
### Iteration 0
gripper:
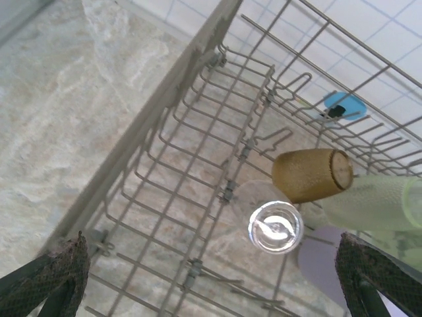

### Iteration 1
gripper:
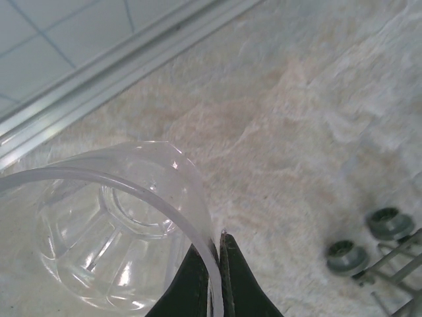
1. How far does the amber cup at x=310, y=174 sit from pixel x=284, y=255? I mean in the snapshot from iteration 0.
14 centimeters
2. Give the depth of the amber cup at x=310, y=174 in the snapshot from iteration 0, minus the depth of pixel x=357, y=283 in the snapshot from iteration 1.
9 centimeters
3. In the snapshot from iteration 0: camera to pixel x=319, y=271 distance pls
34 centimeters
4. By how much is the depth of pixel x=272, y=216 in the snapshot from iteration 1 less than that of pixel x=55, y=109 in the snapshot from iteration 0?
10 centimeters
